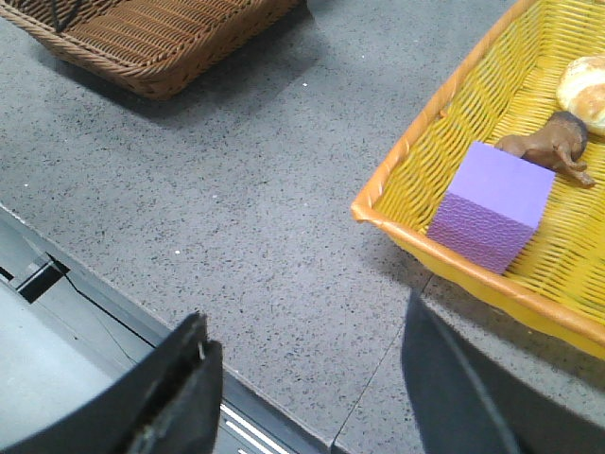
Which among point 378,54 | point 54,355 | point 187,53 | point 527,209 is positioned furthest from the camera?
point 54,355

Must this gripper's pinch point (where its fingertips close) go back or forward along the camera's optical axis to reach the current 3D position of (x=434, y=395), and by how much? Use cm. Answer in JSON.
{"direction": "back", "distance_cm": 2.4}

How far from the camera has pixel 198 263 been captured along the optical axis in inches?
14.38

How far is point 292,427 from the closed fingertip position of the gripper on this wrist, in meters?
0.21

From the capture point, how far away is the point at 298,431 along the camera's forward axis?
0.974 ft

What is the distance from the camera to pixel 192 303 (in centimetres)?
34.4

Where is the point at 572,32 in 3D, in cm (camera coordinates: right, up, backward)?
(28.4, 19.1, -48.8)

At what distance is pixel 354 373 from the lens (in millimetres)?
311

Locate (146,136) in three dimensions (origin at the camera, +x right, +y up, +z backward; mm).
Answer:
(-150, 77, -456)

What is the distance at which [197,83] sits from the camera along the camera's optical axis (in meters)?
0.50

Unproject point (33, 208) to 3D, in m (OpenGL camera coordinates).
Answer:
(-0.226, 0.006, -0.400)

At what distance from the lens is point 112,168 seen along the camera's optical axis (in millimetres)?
429

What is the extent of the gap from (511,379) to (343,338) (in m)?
0.25

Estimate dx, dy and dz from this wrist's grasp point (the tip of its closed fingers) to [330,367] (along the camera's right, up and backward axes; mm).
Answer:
(18, -70, -197)

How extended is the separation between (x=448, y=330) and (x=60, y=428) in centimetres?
7.2

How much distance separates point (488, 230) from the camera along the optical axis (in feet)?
1.03

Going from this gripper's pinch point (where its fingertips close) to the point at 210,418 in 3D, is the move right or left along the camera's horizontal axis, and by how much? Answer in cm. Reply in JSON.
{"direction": "left", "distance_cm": 2.3}

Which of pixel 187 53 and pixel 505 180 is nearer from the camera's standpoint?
pixel 505 180

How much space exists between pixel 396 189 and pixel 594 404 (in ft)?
0.61

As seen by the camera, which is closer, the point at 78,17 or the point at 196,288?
the point at 196,288

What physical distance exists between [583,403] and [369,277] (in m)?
0.16

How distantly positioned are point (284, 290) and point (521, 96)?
319 millimetres

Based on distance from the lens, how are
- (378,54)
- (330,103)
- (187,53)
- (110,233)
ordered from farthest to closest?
1. (378,54)
2. (330,103)
3. (187,53)
4. (110,233)

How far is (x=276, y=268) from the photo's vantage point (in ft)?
1.19

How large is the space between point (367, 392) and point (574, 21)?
43.4cm

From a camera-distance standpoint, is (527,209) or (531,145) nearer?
(527,209)

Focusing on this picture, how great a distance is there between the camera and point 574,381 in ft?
1.01
